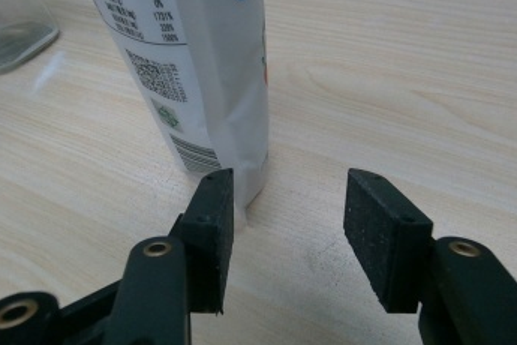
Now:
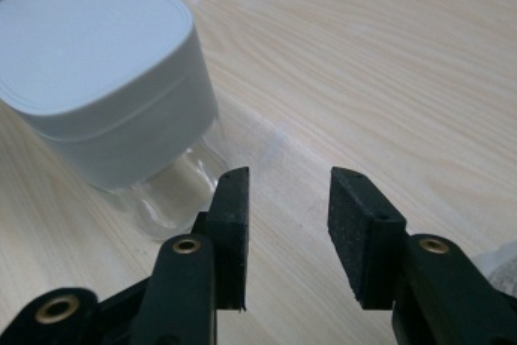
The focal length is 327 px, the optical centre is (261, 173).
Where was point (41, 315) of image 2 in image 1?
on the gripper
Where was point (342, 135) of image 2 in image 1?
[113, 46]
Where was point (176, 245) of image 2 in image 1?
on the gripper
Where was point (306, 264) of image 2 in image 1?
[75, 137]
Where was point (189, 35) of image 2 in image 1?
out of view
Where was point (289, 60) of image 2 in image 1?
[70, 11]
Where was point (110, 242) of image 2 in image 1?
out of view
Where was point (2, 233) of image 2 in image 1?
out of view
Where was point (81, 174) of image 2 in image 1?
out of view
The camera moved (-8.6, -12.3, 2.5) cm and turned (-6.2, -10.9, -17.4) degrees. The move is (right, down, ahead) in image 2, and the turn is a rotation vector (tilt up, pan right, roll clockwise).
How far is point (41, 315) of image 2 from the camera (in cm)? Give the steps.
Match in image 1: it moves with the camera, so can't triangulate
Depth by eye: about 5.5 cm
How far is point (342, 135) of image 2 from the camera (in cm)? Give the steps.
Match in image 1: (113, 46)
Lens distortion: small
Without the rotation = (113, 46) rotated by (6.2, 10.9, 17.4) degrees = (225, -18)
Parallax in y = -18 - 135 = -153 px
Pixels from centre = -18 - 173 = -191 px
Depth = (focal length * move down - pixels from centre * move ahead) / parallax = (327 * (-12.3) - (-191) * 2.5) / (-153) = (-4022.1 - (-477.5)) / (-153) = -3544.6 / (-153) = 23.2 cm
